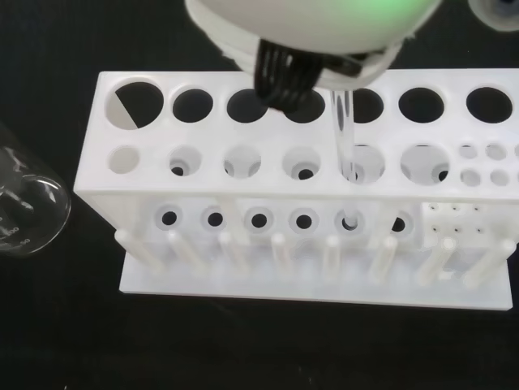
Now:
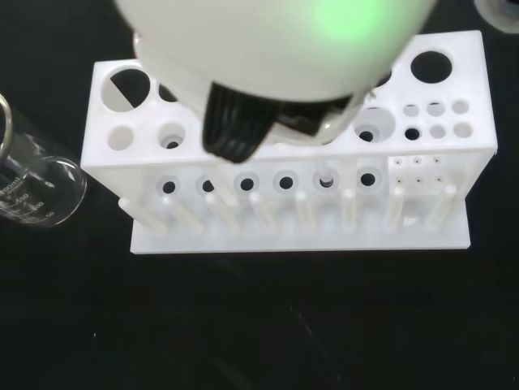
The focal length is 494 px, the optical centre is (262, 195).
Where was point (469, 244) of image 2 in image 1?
[510, 306]
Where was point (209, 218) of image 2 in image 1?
[214, 257]
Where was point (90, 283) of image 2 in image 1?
[68, 325]
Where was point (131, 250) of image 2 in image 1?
[120, 288]
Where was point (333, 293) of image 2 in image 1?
[354, 354]
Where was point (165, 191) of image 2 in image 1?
[164, 222]
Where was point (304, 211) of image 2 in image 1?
[331, 258]
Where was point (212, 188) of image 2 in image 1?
[219, 223]
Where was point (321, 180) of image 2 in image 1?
[344, 222]
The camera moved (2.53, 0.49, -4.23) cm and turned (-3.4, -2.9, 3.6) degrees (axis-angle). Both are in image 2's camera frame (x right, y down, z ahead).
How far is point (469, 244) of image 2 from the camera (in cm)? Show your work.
In image 1: (510, 306)
Lens distortion: small
Corrected for the turn = (510, 306) rotated by (3.4, 2.9, -3.6) degrees = (545, 261)
Parallax in x = 545 - 469 = 76 px
Pixels from centre = 545 - 262 = 283 px
Depth = (focal length * move right - pixels from centre * move ahead) / parallax = (494 * 2.53 - 283 * (-4.23)) / 76 = (1249.82 - (-1197.09)) / 76 = 2446.91 / 76 = 32.2 cm
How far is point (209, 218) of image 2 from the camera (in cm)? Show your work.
In image 1: (214, 257)
Lens distortion: small
Corrected for the turn = (214, 257) rotated by (3.4, 2.9, -3.6) degrees = (242, 229)
Parallax in x = 242 - 209 = 33 px
Pixels from centre = 242 - 262 = -20 px
Depth = (focal length * move right - pixels from centre * move ahead) / parallax = (494 * 2.53 - (-20) * (-4.23)) / 33 = (1249.82 - 84.6) / 33 = 1165.22 / 33 = 35.3 cm
